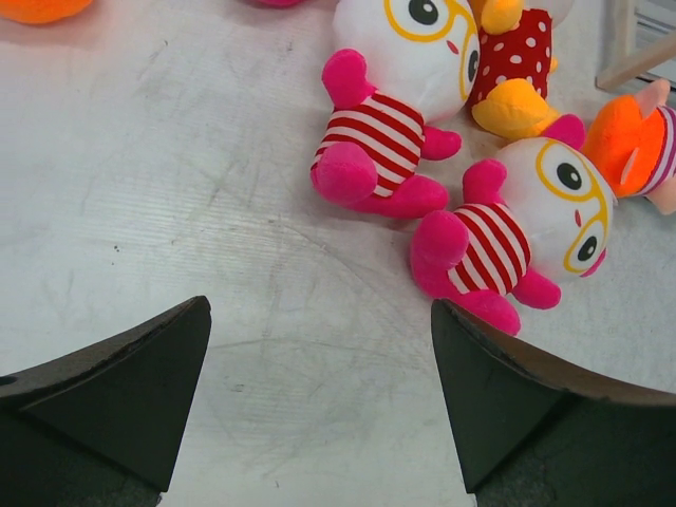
Operator: Suppose the wrist-camera picture is spun 180 degrees. Of the polka-dot doll at pixel (508, 99) or the shelved pink doll at pixel (529, 229), which ends up closer to the image's top?
Robot: the shelved pink doll
Operator: Which has less clearance from the photo's top edge, the shelved pink doll at pixel (529, 229) or the polka-dot doll at pixel (508, 99)?
Robot: the polka-dot doll
